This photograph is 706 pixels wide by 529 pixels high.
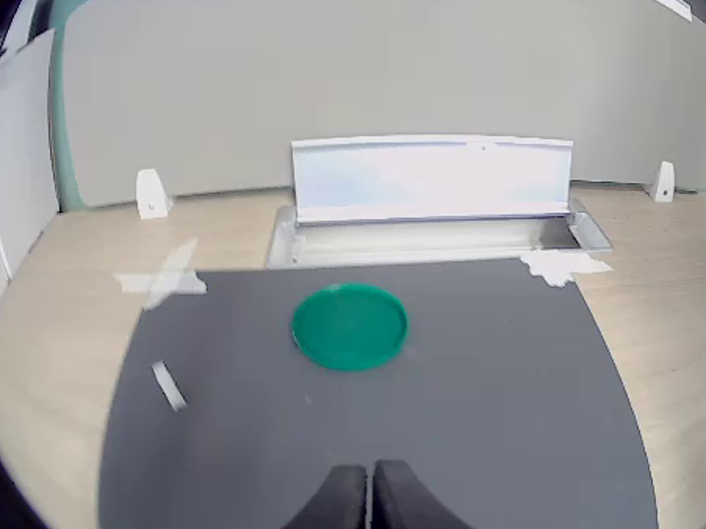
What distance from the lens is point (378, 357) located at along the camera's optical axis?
305 millimetres

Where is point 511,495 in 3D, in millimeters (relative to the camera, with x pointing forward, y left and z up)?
(208, -90, -141)

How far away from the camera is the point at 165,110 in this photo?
1.387 feet

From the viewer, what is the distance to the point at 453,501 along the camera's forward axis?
0.21 meters

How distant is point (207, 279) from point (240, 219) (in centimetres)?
10.2

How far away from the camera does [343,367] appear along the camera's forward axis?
0.30m

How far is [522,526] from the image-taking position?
0.19m

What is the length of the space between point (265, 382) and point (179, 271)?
168 millimetres

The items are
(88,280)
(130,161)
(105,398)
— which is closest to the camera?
(105,398)

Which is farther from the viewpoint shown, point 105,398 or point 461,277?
point 461,277

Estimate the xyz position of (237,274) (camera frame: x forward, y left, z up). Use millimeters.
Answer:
(393, 106, -10)

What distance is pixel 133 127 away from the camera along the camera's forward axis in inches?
17.00

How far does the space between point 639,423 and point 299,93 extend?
1.435 ft

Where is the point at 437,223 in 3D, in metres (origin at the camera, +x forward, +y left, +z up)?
(0.468, -0.089, 0.044)

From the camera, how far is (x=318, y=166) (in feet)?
1.49

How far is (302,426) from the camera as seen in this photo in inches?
10.43

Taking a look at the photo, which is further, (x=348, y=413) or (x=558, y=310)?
(x=558, y=310)

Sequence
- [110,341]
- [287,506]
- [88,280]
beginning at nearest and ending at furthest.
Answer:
[287,506] < [110,341] < [88,280]

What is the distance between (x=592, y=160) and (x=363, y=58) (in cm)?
30.0

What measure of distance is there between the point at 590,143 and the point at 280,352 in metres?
0.42

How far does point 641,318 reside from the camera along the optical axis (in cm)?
31.1

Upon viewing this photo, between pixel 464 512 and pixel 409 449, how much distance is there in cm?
6.0

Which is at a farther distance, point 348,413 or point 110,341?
point 110,341
